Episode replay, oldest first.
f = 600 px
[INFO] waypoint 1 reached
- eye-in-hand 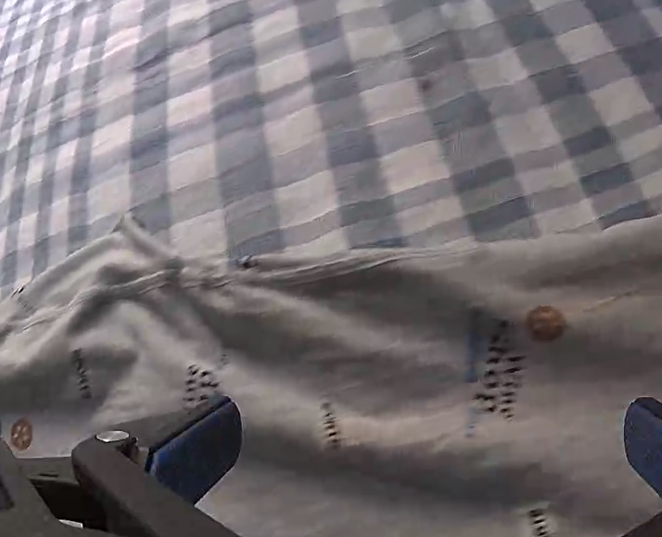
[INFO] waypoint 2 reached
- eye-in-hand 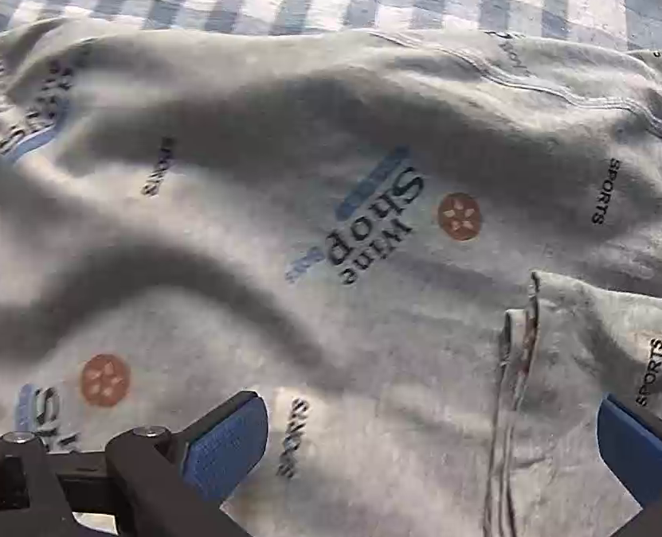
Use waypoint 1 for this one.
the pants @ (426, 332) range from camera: 25.2 centimetres
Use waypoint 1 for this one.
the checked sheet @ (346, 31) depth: 36.4 centimetres
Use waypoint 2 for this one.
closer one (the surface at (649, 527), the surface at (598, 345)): the surface at (649, 527)
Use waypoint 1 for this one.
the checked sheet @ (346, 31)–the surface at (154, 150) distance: 14.2 centimetres
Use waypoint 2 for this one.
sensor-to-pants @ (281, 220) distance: 19.7 centimetres
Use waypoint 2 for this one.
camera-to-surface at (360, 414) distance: 18.4 centimetres
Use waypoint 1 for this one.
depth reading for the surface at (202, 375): 26.4 centimetres
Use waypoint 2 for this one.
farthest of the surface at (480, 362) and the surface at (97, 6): the surface at (97, 6)
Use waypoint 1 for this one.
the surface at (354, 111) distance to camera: 33.1 centimetres
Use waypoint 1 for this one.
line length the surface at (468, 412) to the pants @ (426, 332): 3.9 centimetres
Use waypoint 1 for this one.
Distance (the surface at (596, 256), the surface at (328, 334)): 12.1 centimetres
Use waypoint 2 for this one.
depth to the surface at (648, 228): 20.0 centimetres
